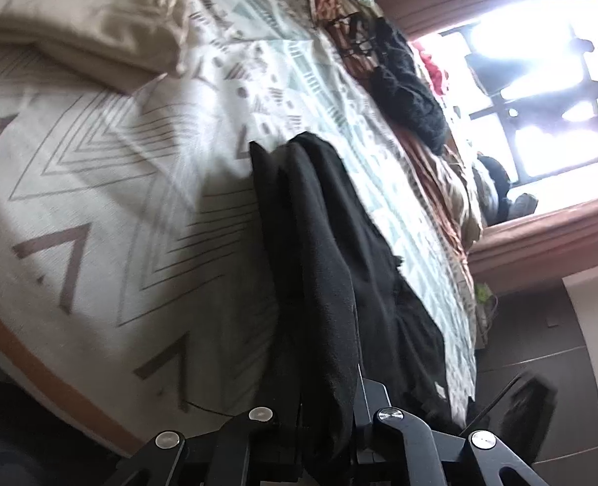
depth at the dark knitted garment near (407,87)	908 millimeters.
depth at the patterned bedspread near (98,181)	139 millimeters.
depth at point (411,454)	56 millimeters.
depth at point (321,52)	568 millimeters.
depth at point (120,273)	136 millimeters.
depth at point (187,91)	208 millimeters.
